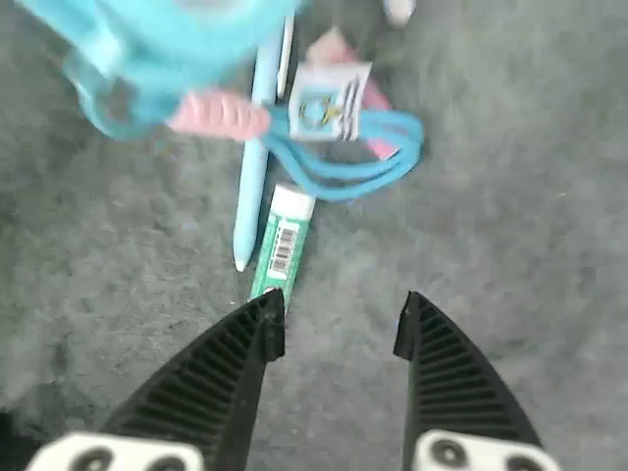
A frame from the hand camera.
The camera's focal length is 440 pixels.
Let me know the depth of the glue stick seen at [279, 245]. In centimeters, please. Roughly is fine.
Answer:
23
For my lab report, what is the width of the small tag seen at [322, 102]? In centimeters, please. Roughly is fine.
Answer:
3
